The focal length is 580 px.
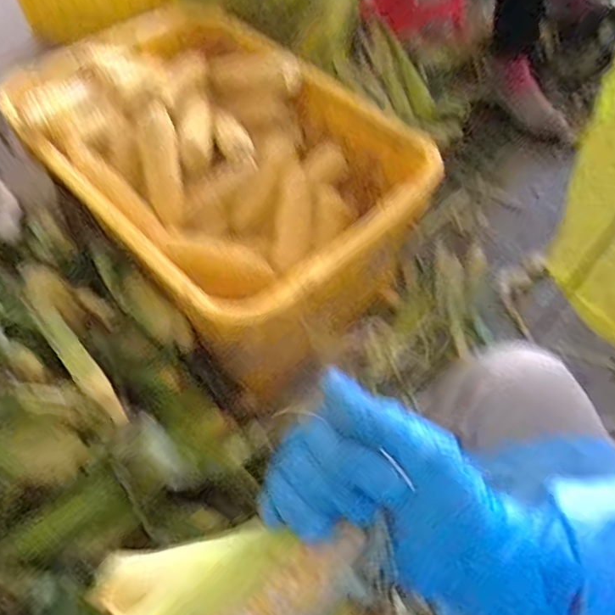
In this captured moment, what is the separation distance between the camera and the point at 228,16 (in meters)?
1.063

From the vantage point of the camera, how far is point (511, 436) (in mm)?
489

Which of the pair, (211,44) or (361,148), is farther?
(211,44)

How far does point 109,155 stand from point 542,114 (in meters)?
1.141

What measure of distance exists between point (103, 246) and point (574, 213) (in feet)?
2.673

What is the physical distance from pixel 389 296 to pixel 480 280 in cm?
20.8

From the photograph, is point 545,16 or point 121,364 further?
point 545,16

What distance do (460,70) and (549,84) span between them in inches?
11.94

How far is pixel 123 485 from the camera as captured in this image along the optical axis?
2.216 ft

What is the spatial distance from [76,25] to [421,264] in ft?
3.390

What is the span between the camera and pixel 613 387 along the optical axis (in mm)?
1026

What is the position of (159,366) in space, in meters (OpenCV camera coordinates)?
(-0.194, 0.078, 0.753)

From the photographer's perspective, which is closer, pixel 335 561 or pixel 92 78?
pixel 335 561

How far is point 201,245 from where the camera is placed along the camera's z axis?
826 millimetres

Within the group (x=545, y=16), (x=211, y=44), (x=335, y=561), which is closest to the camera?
(x=335, y=561)

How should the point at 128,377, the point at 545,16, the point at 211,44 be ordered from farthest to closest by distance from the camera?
the point at 545,16
the point at 211,44
the point at 128,377

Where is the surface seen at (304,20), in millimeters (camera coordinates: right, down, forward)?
(-5, -557, 1124)

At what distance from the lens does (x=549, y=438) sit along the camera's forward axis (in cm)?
47.7

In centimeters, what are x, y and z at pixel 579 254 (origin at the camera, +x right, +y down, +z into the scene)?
(53.2, -10.4, 112.0)

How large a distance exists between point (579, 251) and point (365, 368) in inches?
19.84

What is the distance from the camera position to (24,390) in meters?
0.624

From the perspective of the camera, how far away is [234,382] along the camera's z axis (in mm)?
864

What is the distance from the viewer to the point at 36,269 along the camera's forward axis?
2.944 ft
